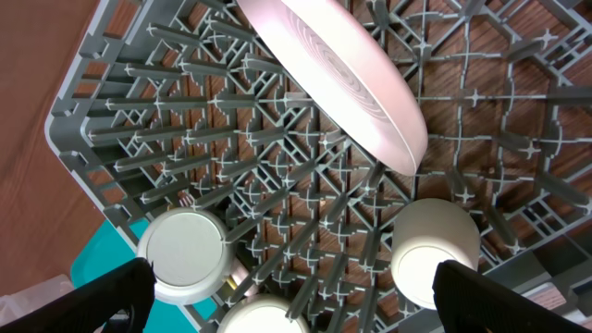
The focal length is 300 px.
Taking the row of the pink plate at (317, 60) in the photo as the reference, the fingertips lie below it.
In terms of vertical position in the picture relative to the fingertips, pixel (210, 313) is further down.
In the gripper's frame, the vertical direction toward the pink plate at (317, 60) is up.
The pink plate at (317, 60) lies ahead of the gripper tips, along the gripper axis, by 24.1 centimeters.
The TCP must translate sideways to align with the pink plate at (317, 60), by 2.2 centimeters to the right.
